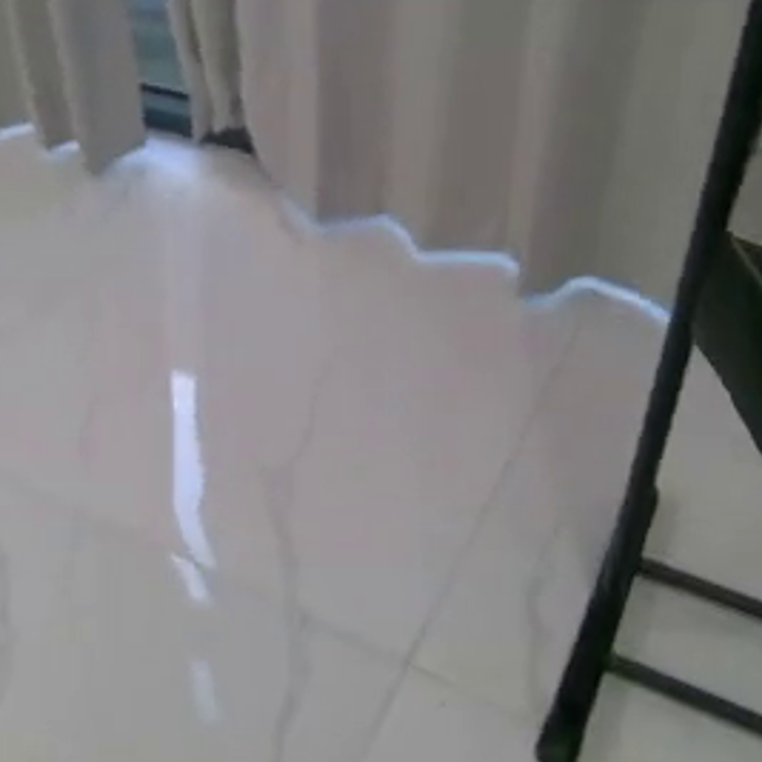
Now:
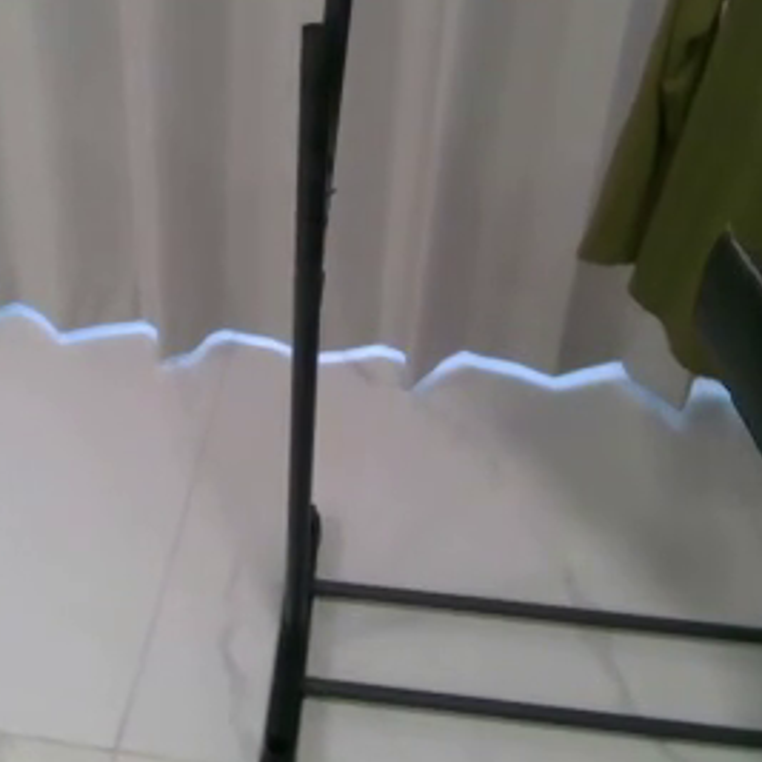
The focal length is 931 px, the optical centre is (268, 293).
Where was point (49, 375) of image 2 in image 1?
[403, 291]
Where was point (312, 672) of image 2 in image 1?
[619, 649]
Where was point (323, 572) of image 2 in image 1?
[652, 551]
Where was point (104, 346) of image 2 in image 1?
[460, 272]
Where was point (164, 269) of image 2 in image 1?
[537, 205]
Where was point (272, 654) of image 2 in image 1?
[579, 619]
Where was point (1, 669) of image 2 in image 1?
[314, 556]
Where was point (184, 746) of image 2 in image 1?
[472, 679]
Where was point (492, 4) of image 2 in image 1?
out of view
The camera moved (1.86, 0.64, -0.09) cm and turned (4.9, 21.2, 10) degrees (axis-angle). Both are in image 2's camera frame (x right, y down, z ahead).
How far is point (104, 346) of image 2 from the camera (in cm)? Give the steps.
Match in image 1: (460, 272)
Lens distortion: small
Corrected for the turn = (460, 272) rotated by (-4.9, -21.2, -10) degrees = (113, 349)
Disparity in x = 113 − 104 = 9 px, too small to triangulate
Depth by eye ≈ 158.3 cm
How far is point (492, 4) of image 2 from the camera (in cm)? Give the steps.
Match in image 1: out of view, so can't triangulate
Depth by eye ≈ 127.5 cm
